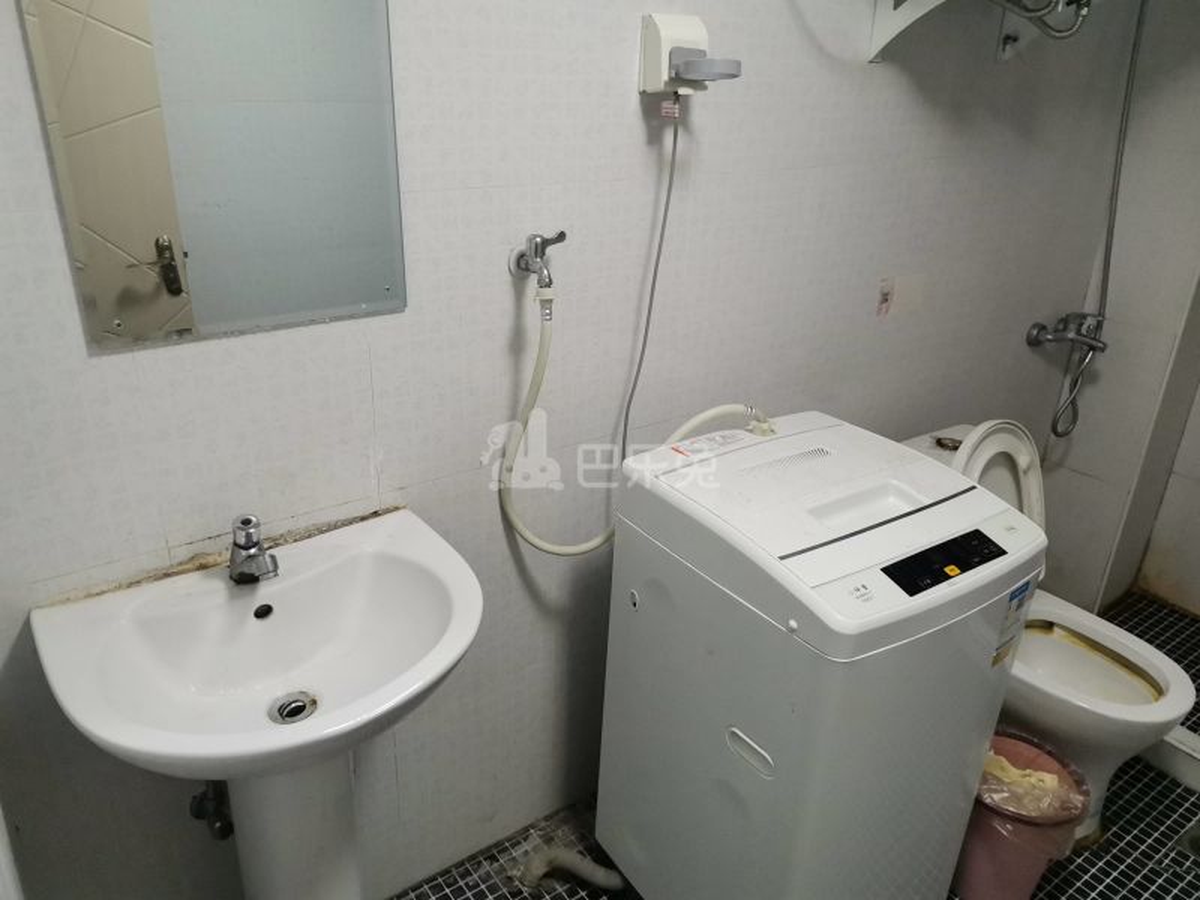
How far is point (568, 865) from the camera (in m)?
1.696
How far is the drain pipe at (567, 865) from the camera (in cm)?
172.8
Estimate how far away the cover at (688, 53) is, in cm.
135.5
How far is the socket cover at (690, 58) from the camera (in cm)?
135.5
